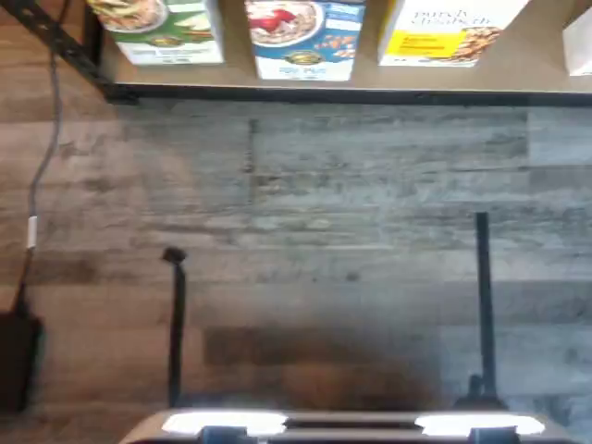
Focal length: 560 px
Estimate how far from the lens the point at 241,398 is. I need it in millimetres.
approx. 833 mm
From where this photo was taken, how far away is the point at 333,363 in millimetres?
approx. 835 mm
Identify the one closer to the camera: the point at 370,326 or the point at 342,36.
the point at 342,36
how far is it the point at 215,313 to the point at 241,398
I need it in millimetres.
approx. 132 mm
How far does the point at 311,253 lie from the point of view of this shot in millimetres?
approx. 846 mm
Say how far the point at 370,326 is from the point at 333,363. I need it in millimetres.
approx. 78 mm
